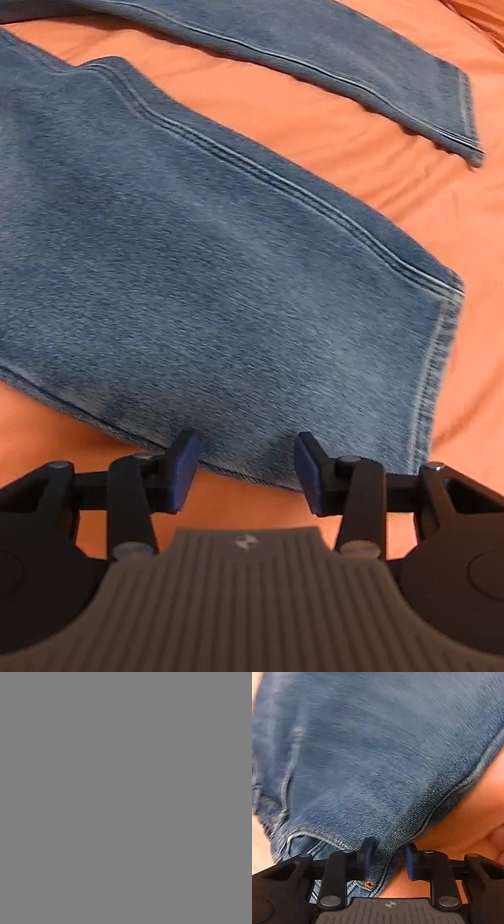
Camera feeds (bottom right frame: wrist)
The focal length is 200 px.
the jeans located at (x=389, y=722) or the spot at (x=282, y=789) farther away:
the spot at (x=282, y=789)
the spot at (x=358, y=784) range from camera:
17.4 cm
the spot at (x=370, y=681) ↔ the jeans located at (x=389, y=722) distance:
4.6 cm
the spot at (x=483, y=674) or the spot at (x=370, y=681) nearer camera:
the spot at (x=483, y=674)
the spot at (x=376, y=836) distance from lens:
15.7 cm
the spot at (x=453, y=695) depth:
13.4 cm
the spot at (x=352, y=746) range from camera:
18.1 cm
